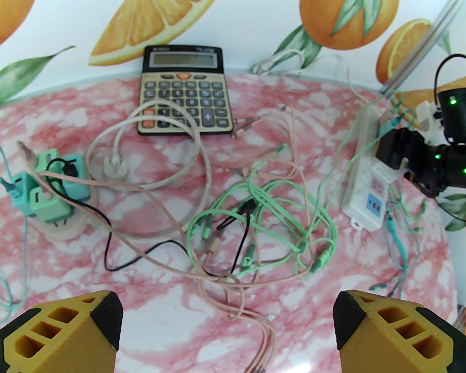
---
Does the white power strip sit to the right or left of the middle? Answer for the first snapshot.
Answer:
Right
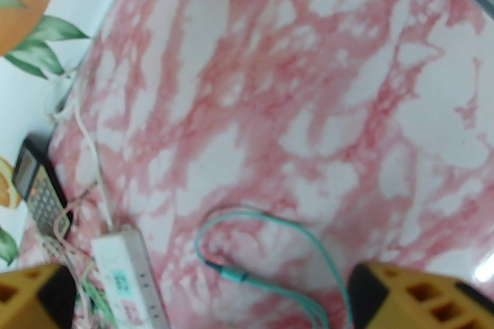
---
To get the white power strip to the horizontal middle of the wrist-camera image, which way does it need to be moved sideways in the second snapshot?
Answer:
Right
